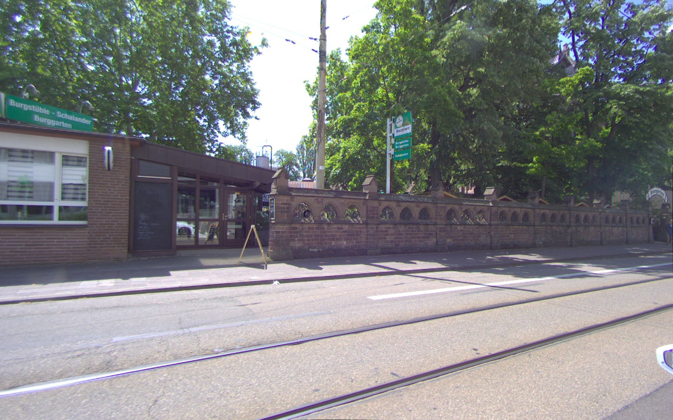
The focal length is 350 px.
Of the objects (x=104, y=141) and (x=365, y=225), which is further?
(x=365, y=225)

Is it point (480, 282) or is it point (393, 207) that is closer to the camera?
point (480, 282)

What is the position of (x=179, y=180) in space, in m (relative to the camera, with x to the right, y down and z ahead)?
(-5.49, -1.06, 11.88)

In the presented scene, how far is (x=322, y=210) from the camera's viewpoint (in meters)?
12.0

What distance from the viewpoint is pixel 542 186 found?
27409 millimetres

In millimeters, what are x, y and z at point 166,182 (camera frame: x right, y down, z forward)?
(-5324, -883, 10635)

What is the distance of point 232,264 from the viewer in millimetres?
9526

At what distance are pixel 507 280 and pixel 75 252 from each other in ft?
37.0

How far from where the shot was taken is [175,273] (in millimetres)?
8144

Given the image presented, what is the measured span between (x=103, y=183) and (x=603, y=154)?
30.1 metres

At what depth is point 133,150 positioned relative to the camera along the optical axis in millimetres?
10152

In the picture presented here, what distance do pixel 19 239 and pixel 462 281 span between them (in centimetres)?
1104

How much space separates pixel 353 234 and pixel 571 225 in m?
14.9

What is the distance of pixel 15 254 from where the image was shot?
865 centimetres

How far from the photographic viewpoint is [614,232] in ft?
74.7

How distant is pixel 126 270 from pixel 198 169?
4.89m

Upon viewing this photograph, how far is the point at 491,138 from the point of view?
18333 mm

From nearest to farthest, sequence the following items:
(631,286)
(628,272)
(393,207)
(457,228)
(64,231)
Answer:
(631,286), (64,231), (628,272), (393,207), (457,228)

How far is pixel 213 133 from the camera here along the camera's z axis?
2613cm

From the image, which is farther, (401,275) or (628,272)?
(628,272)

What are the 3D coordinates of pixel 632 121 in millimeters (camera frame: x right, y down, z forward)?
(22120, -6623, 26039)

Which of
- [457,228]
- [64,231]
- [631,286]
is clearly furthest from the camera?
[457,228]

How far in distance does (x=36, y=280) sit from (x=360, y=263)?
299 inches
